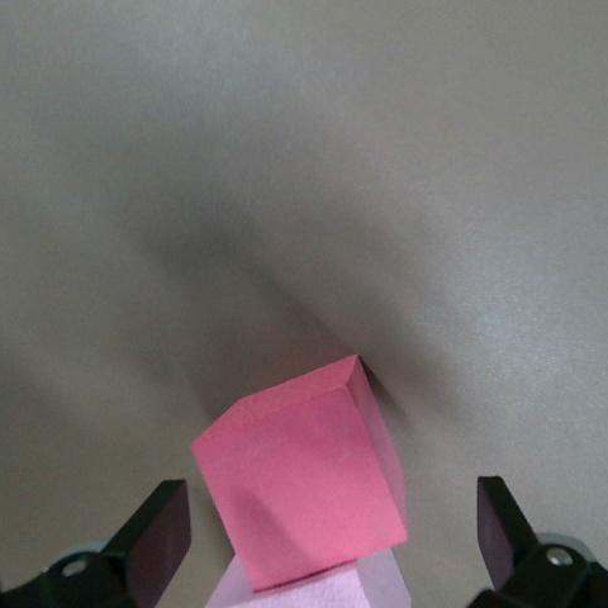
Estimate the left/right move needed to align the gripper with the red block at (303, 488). Left: 1.0 cm
